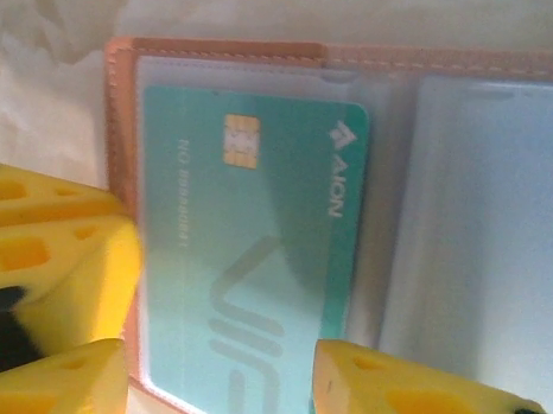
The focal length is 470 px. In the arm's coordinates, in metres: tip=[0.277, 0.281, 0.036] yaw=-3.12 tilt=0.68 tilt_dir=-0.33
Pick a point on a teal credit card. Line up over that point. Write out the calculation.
Teal credit card: pixel (242, 276)
Going straight down, the gripper lands at: (267, 326)
Error right in the picture ≈ -0.007 m
Error up in the picture ≈ 0.011 m
Picture right, in the arm's axes = (cos(yaw), sin(yaw)) = (cos(-3.12), sin(-3.12)) = (-1.000, -0.022)
Picture up, in the arm's axes = (-sin(yaw), cos(yaw)) = (0.022, -1.000)
Move = error right × picture right + error up × picture up = -0.007 × (-1.000, -0.022) + 0.011 × (0.022, -1.000) = (0.007, -0.011) m
Goal = tip + move = (0.277, 0.281) + (0.007, -0.011) = (0.284, 0.270) m
Distance to move = √(0.007² + (-0.011)²) = 0.013 m
Lined up before the move (within 0.02 m)? 0.013 < 0.02, so yes
